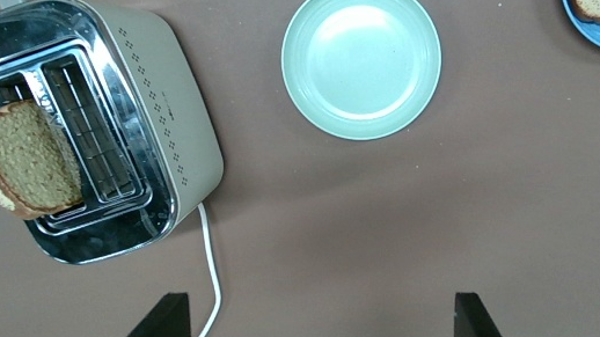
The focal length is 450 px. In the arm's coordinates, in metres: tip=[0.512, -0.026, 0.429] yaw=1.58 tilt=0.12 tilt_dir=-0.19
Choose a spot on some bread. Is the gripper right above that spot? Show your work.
Bread: at (28, 167)
Going straight down, the gripper lands at: (352, 111)
Gap right in the image ≈ -0.288 m
Gap up in the image ≈ -0.012 m
Image right, in the arm's axes = (cos(yaw), sin(yaw)) = (cos(1.58), sin(1.58)) = (-0.009, 1.000)
Image up, in the arm's axes = (-sin(yaw), cos(yaw)) = (-1.000, -0.009)
Move = gap right * image right + gap up * image up = -0.288 * (-0.009, 1.000) + (-0.012) * (-1.000, -0.009) = (0.015, -0.288) m
Target = tip + move = (0.512, -0.026) + (0.015, -0.288) = (0.527, -0.314) m
Length of the move = sqrt(0.015^2 + (-0.288)^2) = 0.288 m
Lined up (within 0.02 m)? 0.288 >= 0.02, so no
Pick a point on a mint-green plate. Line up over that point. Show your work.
Mint-green plate: at (360, 49)
Going straight down, the gripper lands at: (352, 111)
Gap right in the image ≈ 0.013 m
Gap up in the image ≈ 0.080 m
Image right, in the arm's axes = (cos(yaw), sin(yaw)) = (cos(1.58), sin(1.58)) = (-0.009, 1.000)
Image up, in the arm's axes = (-sin(yaw), cos(yaw)) = (-1.000, -0.009)
Move = gap right * image right + gap up * image up = 0.013 * (-0.009, 1.000) + 0.080 * (-1.000, -0.009) = (-0.080, 0.012) m
Target = tip + move = (0.512, -0.026) + (-0.080, 0.012) = (0.432, -0.014) m
Length of the move = sqrt((-0.080)^2 + 0.012^2) = 0.081 m
Lined up already (within 0.02 m)? 0.081 >= 0.02, so no
